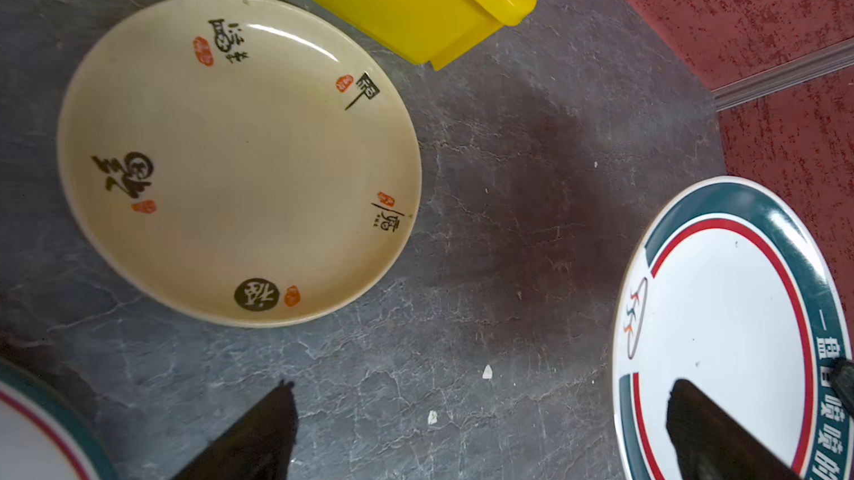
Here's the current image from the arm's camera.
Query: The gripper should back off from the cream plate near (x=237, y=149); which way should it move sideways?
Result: right
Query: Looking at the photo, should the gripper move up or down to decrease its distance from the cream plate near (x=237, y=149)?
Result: up
